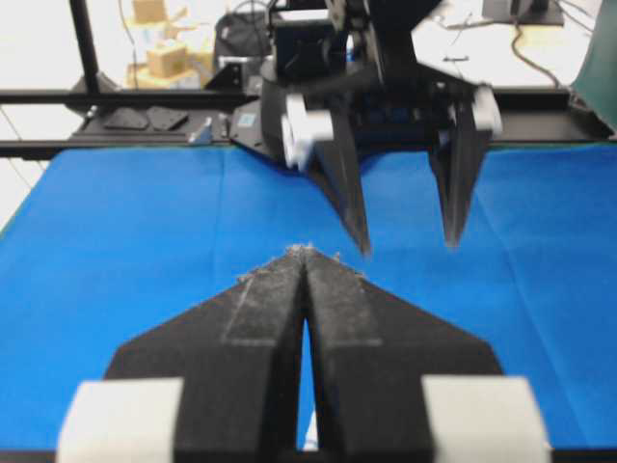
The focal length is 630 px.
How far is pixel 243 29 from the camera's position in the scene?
279.4 centimetres

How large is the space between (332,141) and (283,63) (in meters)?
0.42

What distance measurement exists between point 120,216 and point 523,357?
1.348ft

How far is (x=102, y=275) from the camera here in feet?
1.86

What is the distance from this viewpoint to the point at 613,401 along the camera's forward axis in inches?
17.66

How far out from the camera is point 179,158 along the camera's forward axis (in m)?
0.75

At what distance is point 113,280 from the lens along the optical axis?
0.56m

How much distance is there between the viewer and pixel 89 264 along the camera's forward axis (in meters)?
0.58

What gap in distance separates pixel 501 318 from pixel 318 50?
1.215 ft

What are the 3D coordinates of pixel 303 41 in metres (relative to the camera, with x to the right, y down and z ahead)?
(-0.002, -0.222, 0.697)

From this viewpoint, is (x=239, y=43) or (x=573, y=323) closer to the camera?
(x=573, y=323)

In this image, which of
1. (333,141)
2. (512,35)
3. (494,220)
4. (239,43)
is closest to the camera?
(333,141)

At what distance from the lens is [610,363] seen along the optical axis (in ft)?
1.57

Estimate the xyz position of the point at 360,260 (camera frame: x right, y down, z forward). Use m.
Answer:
(0.052, 0.018, 0.585)

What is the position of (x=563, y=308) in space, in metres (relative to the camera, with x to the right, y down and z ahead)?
(0.219, 0.057, 0.531)

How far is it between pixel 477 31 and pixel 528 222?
75.4 cm

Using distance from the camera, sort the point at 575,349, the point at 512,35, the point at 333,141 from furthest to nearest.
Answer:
the point at 512,35 → the point at 575,349 → the point at 333,141

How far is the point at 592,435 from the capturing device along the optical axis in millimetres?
425

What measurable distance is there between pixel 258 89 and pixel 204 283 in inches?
16.79

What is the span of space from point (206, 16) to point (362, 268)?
2820 mm

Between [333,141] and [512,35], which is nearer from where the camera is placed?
[333,141]

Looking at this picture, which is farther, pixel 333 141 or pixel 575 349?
pixel 575 349

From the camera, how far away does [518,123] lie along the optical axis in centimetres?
84.1
